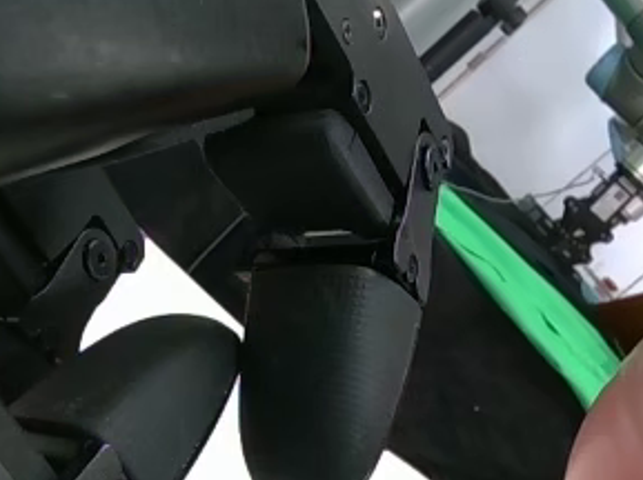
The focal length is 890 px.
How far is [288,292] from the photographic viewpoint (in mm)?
126

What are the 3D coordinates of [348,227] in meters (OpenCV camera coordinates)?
(0.004, -0.002, 0.129)

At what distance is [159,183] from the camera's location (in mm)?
747

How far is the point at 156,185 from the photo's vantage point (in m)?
0.747

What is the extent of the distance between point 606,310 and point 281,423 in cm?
114.7

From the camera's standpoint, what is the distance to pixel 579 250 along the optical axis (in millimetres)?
1318

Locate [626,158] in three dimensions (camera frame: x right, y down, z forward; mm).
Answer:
(432, -114, 1259)

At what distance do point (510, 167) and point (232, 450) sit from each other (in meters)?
1.541

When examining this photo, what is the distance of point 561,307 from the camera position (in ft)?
3.301

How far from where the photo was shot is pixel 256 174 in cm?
12.6

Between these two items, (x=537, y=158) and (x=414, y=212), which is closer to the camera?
(x=414, y=212)

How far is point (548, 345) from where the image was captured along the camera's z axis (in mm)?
823

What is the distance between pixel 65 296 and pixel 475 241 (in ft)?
2.498

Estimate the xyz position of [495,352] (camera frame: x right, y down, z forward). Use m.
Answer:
(0.163, 0.106, 0.825)

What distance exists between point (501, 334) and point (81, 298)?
2.370 ft

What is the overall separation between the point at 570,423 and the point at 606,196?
0.513m

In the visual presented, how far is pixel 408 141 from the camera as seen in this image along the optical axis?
132mm

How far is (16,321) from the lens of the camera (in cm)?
12.8
